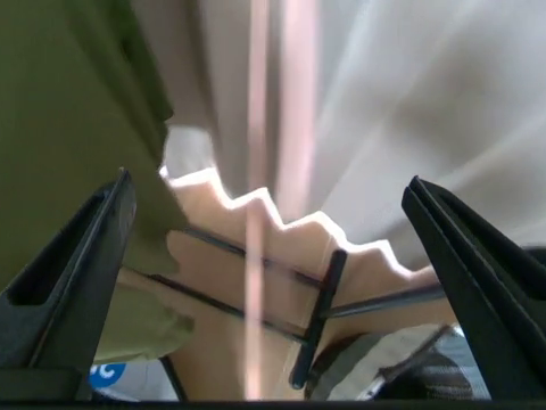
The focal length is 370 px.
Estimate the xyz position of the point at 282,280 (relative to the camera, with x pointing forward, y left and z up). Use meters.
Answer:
(1.038, -0.024, -0.213)

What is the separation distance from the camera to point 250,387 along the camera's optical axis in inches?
37.94

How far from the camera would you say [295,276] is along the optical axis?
41.17 inches

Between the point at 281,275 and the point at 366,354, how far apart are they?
345 millimetres

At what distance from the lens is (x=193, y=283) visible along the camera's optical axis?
3.308ft

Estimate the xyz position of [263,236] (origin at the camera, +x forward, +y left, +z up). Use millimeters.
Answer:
(1078, 31, -92)

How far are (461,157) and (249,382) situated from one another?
2.452ft

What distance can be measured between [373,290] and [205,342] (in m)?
0.494

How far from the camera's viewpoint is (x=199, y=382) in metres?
0.952

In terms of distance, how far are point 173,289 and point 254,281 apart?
22.4cm

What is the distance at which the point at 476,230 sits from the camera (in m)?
0.110

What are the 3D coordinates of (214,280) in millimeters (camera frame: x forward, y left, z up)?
(1017, 165, -212)

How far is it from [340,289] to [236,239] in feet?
1.083

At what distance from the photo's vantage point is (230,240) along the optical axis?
3.489 ft

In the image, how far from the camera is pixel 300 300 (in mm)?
1033

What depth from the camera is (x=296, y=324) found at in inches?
40.09

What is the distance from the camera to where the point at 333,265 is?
3.537ft

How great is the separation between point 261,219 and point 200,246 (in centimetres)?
19.9
